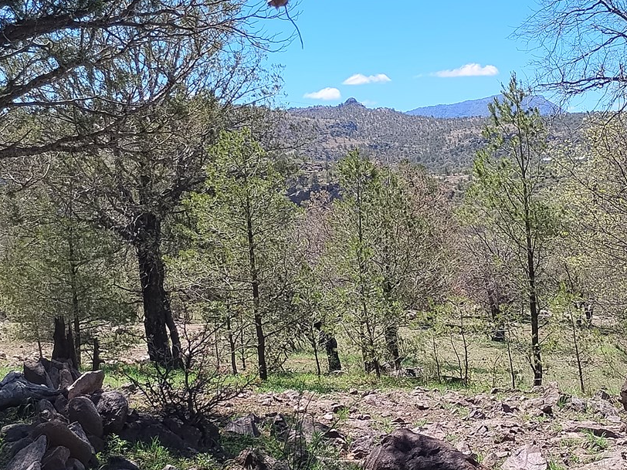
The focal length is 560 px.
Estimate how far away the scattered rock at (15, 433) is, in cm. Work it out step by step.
Opposite edges: (0, 435), (31, 429)
Actual span ≈ 28.1 cm
Apparent span = √((31 - 0)² + (435 - 429)²) = 32 px
Distance from the camera = focal length · actual span / apparent span = 560 · 28.1 / 32 = 491.8 cm
